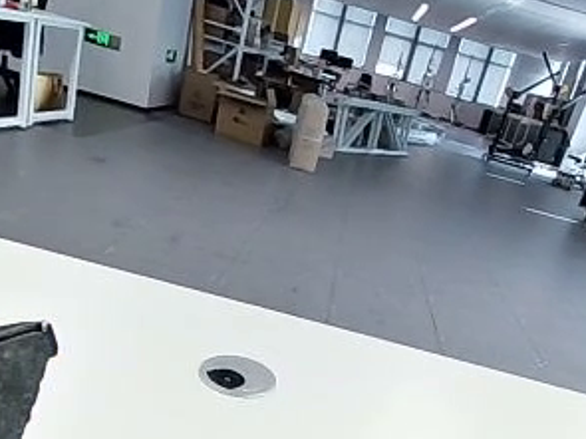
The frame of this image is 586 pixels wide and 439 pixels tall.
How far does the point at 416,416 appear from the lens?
444 mm

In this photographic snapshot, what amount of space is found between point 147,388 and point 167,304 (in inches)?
5.23

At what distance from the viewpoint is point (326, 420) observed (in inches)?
16.30

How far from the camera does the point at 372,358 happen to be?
52.1 centimetres

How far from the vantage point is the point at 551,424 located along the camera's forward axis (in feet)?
1.562

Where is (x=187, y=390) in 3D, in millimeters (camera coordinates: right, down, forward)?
(-73, 119, 416)

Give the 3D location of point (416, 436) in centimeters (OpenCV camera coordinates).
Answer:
(8.9, 15.7, 41.7)

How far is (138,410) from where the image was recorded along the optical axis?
0.384 meters

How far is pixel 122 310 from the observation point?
0.510 m

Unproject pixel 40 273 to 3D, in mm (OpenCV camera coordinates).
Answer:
(-216, 49, 544)

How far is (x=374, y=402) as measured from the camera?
451mm

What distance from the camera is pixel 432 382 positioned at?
1.648ft

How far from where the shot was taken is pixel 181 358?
45.5cm
